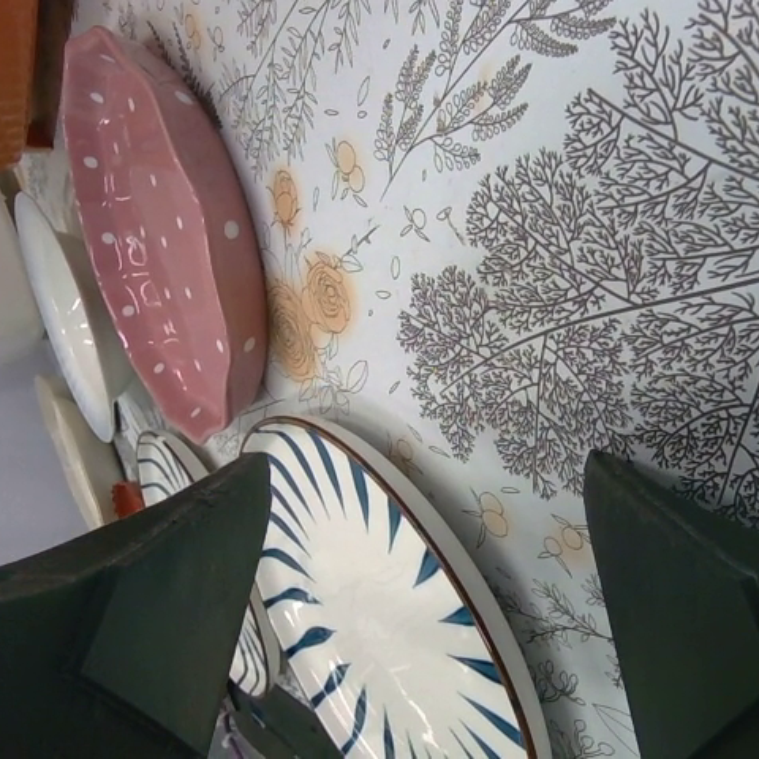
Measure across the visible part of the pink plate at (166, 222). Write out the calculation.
Actual size ~ 16.5 cm
Edge pixels: (108, 32), (227, 423)
Size in the image = sqrt((227 - 108)**2 + (423 - 32)**2) = 409 px
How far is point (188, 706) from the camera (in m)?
0.10
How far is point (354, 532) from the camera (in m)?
0.25
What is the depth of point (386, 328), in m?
0.20
